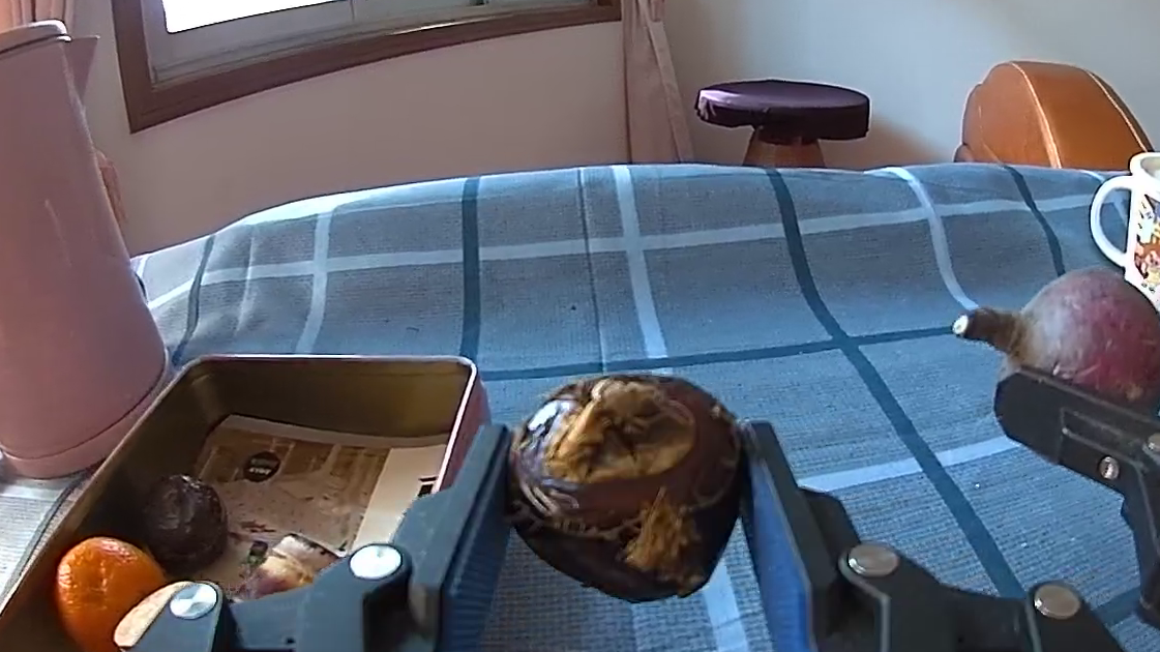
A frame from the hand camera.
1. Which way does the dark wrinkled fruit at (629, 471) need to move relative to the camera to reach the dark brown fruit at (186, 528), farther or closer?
farther
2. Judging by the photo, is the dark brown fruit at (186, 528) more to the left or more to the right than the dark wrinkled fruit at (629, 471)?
left
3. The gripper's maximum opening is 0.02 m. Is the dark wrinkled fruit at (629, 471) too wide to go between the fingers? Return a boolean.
true
